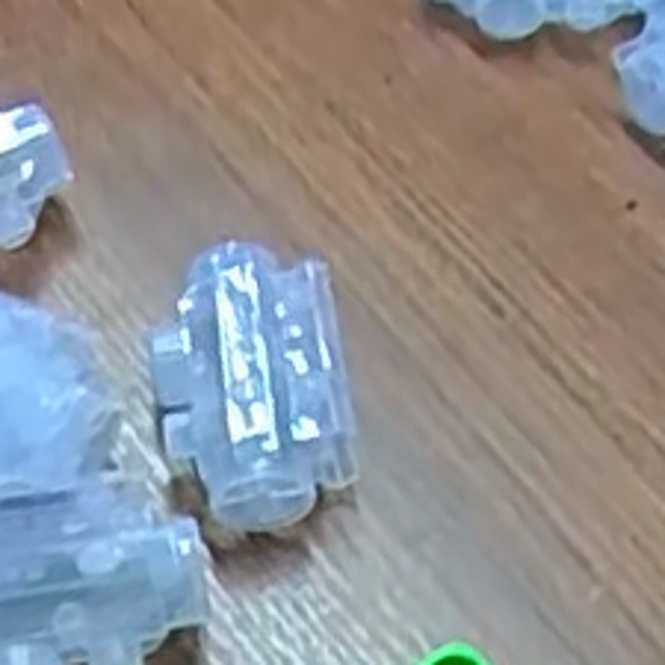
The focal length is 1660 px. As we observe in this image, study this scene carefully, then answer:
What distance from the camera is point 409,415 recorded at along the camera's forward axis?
412 millimetres

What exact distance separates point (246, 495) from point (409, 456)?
0.158 ft

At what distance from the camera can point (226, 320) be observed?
393 mm

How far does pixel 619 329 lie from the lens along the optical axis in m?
0.432

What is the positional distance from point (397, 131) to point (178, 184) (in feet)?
0.210

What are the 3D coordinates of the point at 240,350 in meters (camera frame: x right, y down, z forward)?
(-0.022, 0.004, 0.390)

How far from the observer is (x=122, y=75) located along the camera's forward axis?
1.556ft

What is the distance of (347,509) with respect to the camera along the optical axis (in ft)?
1.296

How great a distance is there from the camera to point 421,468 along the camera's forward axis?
0.405 metres

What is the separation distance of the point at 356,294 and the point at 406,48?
95mm

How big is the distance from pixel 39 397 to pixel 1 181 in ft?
0.302

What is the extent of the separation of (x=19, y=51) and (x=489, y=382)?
16.6 centimetres

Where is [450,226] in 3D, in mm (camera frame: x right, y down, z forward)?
(32, -29, 451)

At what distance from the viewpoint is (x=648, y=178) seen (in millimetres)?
461

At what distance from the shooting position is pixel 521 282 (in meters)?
0.442

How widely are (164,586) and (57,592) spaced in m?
0.023

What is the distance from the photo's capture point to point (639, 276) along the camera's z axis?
44.0 centimetres

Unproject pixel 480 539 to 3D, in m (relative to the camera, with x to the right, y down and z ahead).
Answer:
(0.035, 0.049, 0.395)
